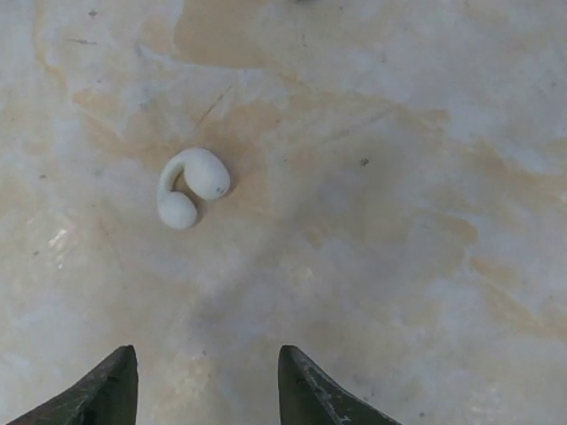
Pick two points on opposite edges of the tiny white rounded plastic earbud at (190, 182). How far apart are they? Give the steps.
True size ≈ 2.8 cm
Opposite edges: (158, 213), (217, 158)
Apparent size = √((217 − 158)² + (213 − 158)²) = 81 px
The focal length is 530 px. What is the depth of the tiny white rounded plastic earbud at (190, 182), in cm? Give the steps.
Depth = focal length × true size ÷ apparent size = 530 × 2.8 ÷ 81 = 18.3 cm
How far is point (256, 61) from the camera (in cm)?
17.7
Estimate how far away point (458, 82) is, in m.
0.164
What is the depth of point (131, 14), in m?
0.186
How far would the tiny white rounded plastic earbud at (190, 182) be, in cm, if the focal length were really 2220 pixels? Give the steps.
Depth = focal length × true size ÷ apparent size = 2220 × 2.8 ÷ 81 = 76.7 cm
